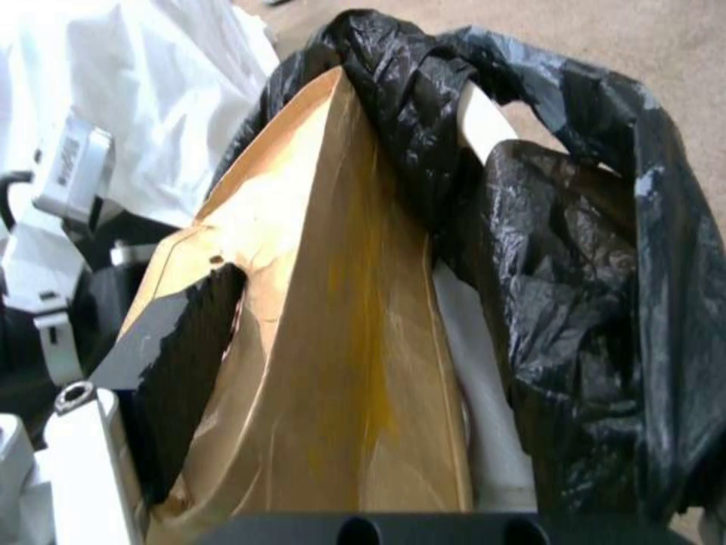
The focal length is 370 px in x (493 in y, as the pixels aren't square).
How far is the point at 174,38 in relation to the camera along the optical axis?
0.444 m

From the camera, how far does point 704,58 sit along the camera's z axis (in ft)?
2.317

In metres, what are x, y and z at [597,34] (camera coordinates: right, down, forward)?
(0.549, -0.416, 0.862)

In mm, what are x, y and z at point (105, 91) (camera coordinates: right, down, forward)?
(-288, -149, 408)

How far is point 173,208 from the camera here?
1.500 feet

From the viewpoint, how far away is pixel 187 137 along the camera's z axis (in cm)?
44.5

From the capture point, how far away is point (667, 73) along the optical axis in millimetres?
719

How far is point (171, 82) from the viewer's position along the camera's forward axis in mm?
438

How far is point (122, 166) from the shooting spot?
1.437 ft

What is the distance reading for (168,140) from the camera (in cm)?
44.2

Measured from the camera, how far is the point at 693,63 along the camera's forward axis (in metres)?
0.711

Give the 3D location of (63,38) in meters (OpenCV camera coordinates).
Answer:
(-0.313, -0.181, 0.383)
